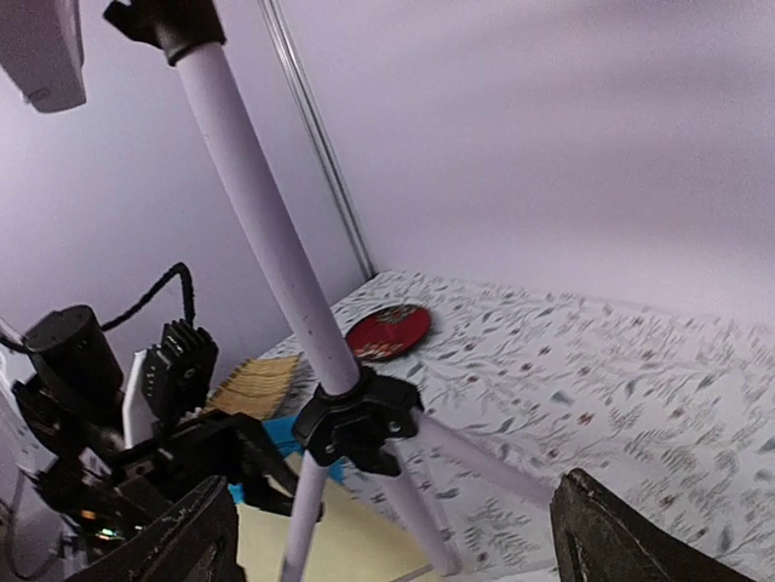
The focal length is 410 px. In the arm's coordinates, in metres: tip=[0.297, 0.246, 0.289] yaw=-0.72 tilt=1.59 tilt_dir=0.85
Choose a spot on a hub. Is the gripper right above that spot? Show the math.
Hub: pixel (357, 418)
Where the gripper would land: below the image
Error right in the image ≈ -0.027 m
Error up in the image ≈ 0.072 m
Image right, in the arm's axes = (cos(yaw), sin(yaw)) = (cos(-0.72), sin(-0.72)) = (0.752, -0.659)
Image up, in the arm's axes = (-sin(yaw), cos(yaw)) = (0.659, 0.752)
Move = error right × image right + error up × image up = -0.027 × (0.752, -0.659) + 0.072 × (0.659, 0.752) = (0.027, 0.072) m
Target = tip + move = (0.297, 0.246) + (0.027, 0.072) = (0.324, 0.318) m
Distance to move = √(0.027² + 0.072²) = 0.077 m
Lined up (within 0.02 m)? 0.077 ≥ 0.02, so no
